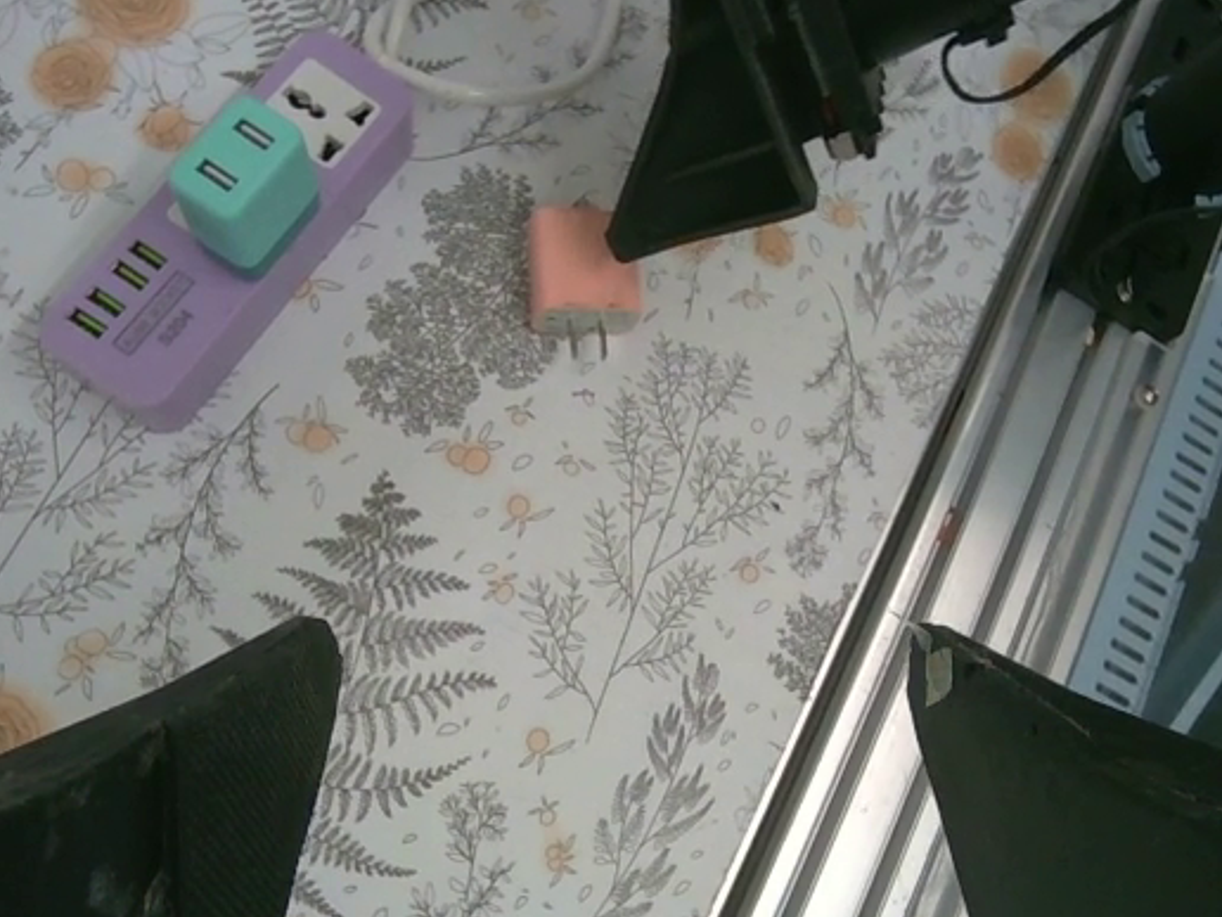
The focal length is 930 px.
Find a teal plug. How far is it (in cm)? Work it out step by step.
Location: (245, 183)
Edge pixels: (199, 239), (299, 129)
Apparent size = √((299 - 199)² + (239 - 129)²) = 149 px
Real size ≈ 4.9 cm
Distance from the camera = focal length × real size / apparent size = 930 × 4.9 / 149 = 30.6 cm
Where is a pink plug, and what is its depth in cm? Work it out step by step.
Location: (586, 295)
Edge pixels: (582, 204), (587, 332)
Apparent size = √((587 - 582)² + (332 - 204)²) = 128 px
Real size ≈ 4.9 cm
Distance from the camera = focal length × real size / apparent size = 930 × 4.9 / 128 = 35.6 cm
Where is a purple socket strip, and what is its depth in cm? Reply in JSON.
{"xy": [190, 318], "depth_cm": 31.8}
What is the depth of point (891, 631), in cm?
38.6
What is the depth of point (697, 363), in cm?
39.0
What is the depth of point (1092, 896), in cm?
8.9
